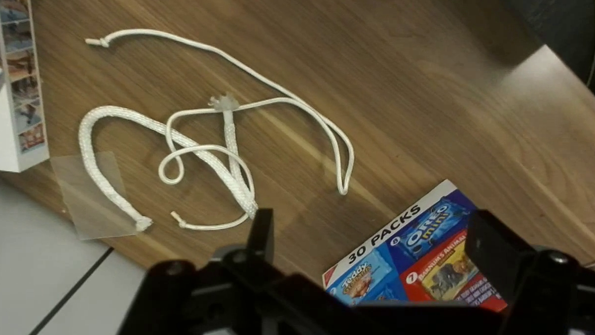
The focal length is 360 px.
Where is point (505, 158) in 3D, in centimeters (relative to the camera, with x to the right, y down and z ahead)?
(28.4, -1.3, 48.9)

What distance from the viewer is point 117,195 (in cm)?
51.8

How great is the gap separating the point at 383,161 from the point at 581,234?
0.319 metres

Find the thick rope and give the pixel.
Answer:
(88, 150)

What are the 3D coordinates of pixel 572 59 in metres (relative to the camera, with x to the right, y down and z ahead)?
(0.888, -0.348, 1.162)

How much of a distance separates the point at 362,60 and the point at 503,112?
0.198m

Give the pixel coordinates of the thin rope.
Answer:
[254,74]

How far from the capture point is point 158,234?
1.802 feet

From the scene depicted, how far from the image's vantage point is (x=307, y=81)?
464mm

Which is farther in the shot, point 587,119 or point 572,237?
point 572,237

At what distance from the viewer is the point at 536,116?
18.43 inches

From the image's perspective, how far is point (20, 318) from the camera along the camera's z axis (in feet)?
1.404

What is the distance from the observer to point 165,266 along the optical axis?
107 millimetres

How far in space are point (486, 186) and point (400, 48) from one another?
0.230 meters

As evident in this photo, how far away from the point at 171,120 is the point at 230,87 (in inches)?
3.43

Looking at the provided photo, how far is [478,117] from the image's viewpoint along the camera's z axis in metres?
0.471

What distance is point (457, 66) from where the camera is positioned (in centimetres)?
45.0

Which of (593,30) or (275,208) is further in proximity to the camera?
(593,30)
